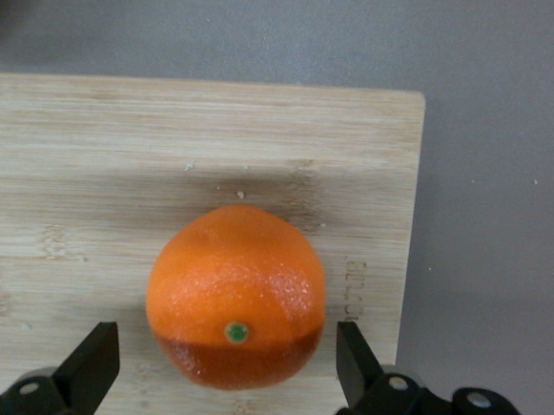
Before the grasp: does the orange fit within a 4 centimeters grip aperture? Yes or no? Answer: No
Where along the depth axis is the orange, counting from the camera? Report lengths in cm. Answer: 12.5 centimeters
